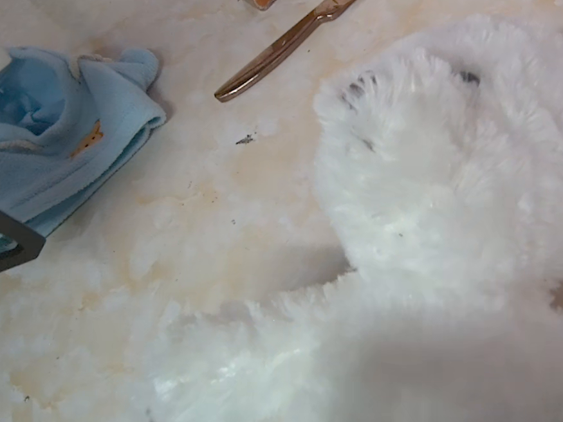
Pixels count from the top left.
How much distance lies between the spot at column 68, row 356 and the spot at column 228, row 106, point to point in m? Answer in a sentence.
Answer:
My estimate is 0.189m.
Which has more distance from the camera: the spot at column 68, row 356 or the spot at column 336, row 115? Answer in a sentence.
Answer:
The spot at column 68, row 356 is deeper.
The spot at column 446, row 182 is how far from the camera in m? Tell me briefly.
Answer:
Around 0.136m.
